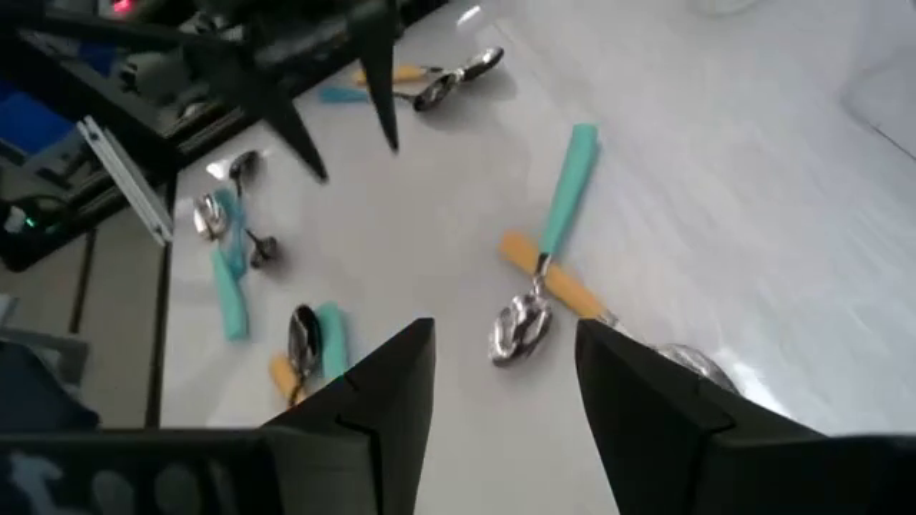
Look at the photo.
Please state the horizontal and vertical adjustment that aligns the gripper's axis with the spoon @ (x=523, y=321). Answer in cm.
To line the gripper up with the spoon @ (x=523, y=321) in its own frame, it should move 2.7cm to the right and 8.4cm down.

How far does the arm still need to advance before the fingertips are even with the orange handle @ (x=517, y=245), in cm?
Estimated 22.1cm.

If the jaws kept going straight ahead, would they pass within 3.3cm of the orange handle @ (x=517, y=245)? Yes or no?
no

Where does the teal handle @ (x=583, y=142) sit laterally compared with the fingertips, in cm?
8.1cm to the right to line up with the teal handle @ (x=583, y=142).

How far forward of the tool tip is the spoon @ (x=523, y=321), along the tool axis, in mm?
Something like 167mm.

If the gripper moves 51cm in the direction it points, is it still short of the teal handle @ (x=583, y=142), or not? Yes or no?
no

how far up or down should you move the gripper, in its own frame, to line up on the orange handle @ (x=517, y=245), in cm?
The gripper's vertical error to the orange handle @ (x=517, y=245), expressed in its own frame, is 5.1cm down.

